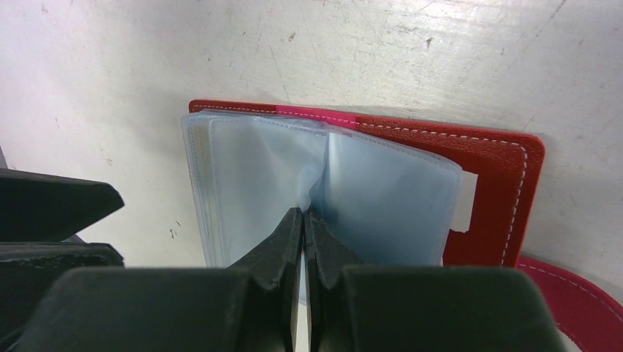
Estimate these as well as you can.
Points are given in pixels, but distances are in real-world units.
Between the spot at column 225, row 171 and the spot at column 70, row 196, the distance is seven centimetres.
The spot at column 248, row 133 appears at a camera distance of fifteen centimetres.
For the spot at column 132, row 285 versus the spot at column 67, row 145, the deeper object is the spot at column 67, row 145.
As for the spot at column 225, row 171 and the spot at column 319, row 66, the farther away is the spot at column 225, row 171.
